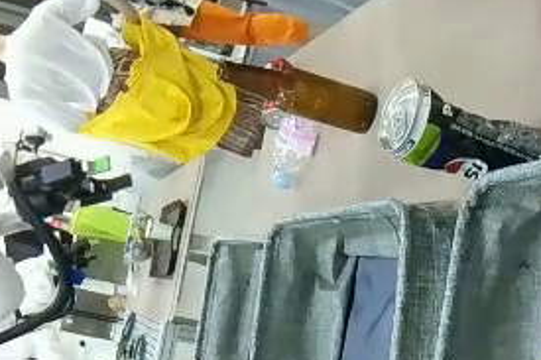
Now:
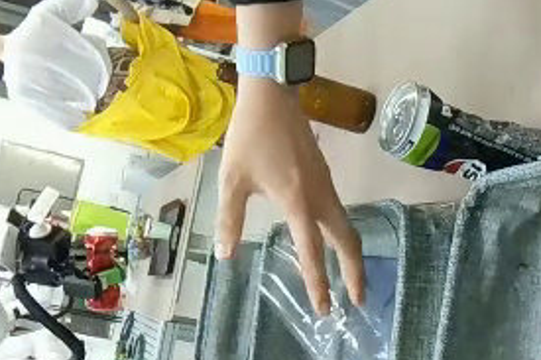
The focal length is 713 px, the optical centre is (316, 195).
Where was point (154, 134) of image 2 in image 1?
[155, 135]
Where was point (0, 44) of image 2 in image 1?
[2, 44]
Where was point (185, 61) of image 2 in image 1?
[187, 62]
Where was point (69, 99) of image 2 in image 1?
[70, 100]
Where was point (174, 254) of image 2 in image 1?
[175, 255]
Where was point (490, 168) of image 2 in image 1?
[492, 167]
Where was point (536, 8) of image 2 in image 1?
[537, 8]
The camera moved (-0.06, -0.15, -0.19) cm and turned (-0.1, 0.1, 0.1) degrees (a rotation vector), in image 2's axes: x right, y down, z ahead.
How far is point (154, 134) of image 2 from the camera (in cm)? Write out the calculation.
In image 1: (155, 135)
Lens distortion: small
Corrected for the turn = (155, 135) rotated by (0.1, -0.1, -0.1) degrees = (154, 134)
Disparity in x = 154 − 154 = 0 px, too small to triangulate
Estimated depth ≈ 258.8 cm
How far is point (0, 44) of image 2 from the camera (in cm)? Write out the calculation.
In image 1: (2, 44)
Lens distortion: too large to triangulate
Estimated depth ≈ 241.6 cm
